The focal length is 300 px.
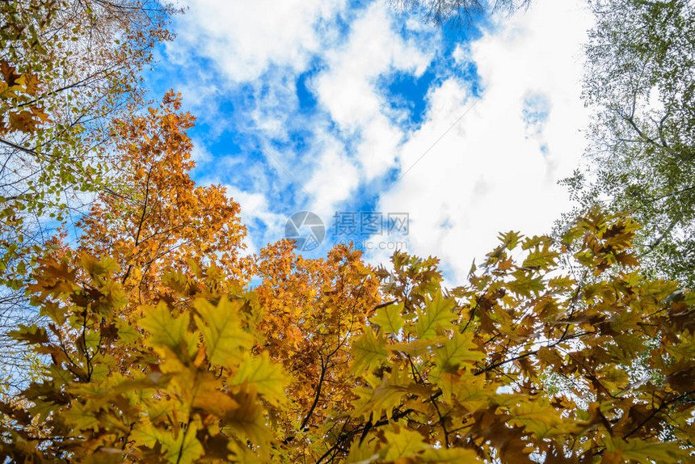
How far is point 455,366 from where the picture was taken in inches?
40.3

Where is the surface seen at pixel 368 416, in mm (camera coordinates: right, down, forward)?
(93, 803, 1324)

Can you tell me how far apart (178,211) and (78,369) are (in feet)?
16.8

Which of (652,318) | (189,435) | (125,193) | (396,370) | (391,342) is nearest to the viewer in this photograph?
(189,435)

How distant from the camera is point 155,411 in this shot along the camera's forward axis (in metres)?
0.97

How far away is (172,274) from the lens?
2.05 m

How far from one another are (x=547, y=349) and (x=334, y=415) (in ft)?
4.57

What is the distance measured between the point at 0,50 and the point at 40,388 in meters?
3.97

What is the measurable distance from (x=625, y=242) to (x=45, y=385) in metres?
3.42

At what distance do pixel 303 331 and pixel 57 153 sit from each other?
15.1 feet

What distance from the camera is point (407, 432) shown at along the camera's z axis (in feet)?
2.23

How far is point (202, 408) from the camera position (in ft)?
2.17

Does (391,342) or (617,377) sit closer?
(391,342)

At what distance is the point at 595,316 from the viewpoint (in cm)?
162

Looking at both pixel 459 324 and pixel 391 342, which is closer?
pixel 391 342

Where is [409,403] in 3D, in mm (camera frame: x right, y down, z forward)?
(244, 678, 1202)

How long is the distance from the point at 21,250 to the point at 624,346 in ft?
16.2

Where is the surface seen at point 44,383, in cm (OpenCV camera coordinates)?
(-130, 65, 131)

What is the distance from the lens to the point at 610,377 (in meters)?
1.95

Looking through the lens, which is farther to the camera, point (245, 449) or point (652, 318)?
point (652, 318)

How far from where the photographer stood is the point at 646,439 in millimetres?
1469

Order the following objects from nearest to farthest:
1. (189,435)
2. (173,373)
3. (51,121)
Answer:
1. (173,373)
2. (189,435)
3. (51,121)

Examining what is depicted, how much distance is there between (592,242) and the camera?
7.29 ft
